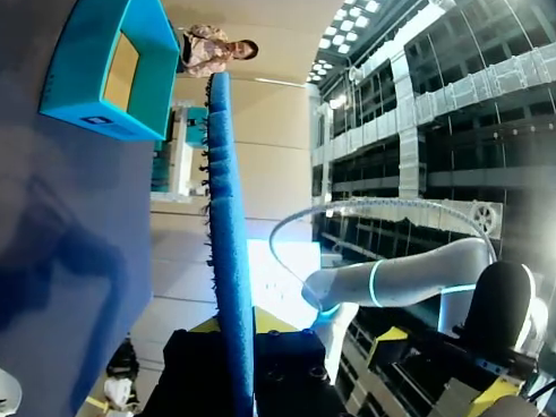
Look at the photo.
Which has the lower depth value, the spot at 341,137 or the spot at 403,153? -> spot at 403,153
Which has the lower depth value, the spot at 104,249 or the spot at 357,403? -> spot at 104,249
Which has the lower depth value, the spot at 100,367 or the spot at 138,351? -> spot at 100,367
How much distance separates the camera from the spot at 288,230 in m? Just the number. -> 2.32
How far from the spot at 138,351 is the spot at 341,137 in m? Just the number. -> 6.23
